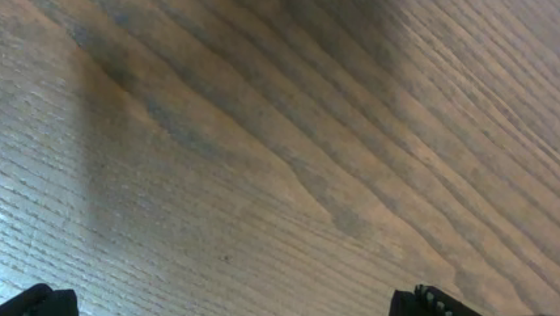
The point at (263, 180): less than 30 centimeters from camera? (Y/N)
Y.
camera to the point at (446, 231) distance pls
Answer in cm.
About 22.2 centimeters.
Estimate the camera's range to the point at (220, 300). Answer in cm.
About 17.9 centimeters.
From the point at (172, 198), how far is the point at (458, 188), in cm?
About 14.3 centimeters.
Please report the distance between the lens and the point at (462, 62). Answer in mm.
About 213 millimeters.
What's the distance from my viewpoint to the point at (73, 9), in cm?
About 14.4 centimeters.
